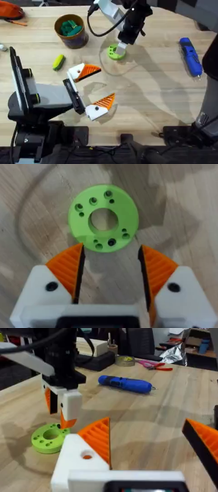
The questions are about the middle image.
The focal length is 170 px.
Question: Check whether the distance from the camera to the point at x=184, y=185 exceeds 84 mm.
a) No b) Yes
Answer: b

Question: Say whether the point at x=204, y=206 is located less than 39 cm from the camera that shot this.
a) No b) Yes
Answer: b

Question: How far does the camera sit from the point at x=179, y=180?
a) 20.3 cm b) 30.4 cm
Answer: a

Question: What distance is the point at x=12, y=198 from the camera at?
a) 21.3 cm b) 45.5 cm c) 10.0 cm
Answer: a

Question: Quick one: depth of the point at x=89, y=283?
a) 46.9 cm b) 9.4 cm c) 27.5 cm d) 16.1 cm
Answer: c

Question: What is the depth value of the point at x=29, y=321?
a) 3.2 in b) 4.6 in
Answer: b

